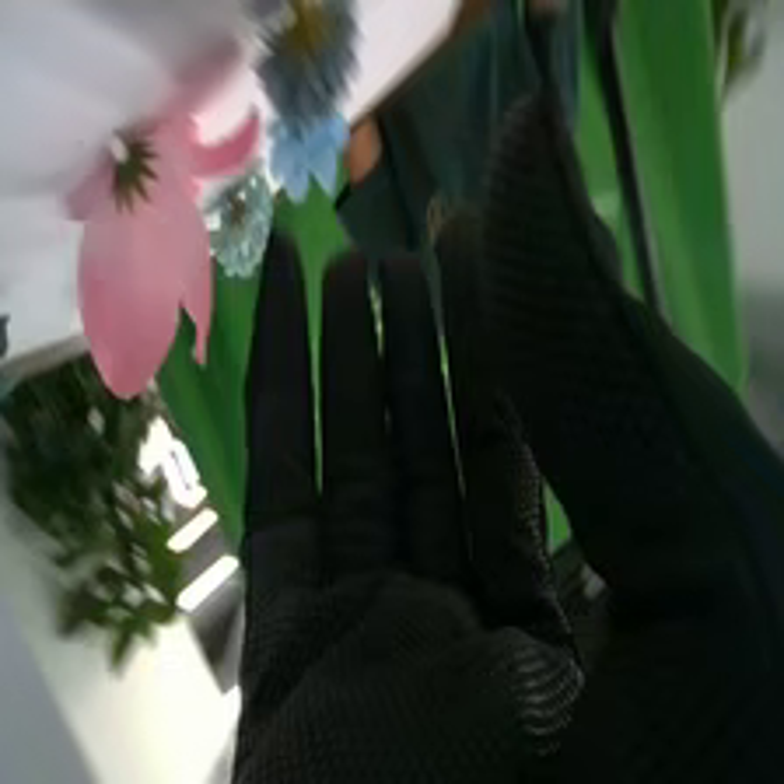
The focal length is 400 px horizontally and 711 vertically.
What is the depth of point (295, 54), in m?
0.133
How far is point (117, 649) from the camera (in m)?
2.690
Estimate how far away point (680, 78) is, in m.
1.281
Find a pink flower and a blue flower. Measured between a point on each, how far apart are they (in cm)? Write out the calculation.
Pink flower: pixel (145, 246), depth: about 13.5 cm
Blue flower: pixel (299, 152), depth: about 22.5 cm
Gap across the image: about 5.8 cm
Depth gap = 22.5 - 13.5 = 9.0 cm
Distance = sqrt(gap across the image^2 + depth gap^2) = sqrt(5.8^2 + 9.0^2) = 10.7 cm
